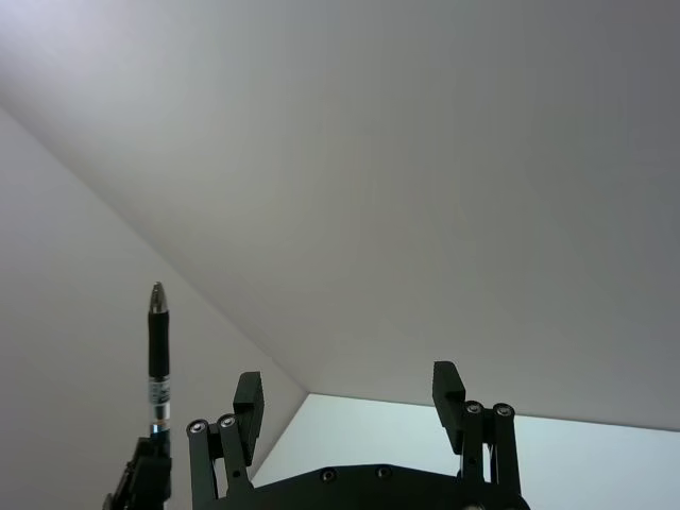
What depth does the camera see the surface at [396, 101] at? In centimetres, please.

32.4 cm.

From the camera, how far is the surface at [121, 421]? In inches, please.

32.1 in.

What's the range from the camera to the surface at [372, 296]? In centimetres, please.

55.7 cm.

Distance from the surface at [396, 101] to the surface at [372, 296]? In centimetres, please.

29.2 cm.

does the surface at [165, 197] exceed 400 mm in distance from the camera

Yes.

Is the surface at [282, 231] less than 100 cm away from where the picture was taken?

Yes.

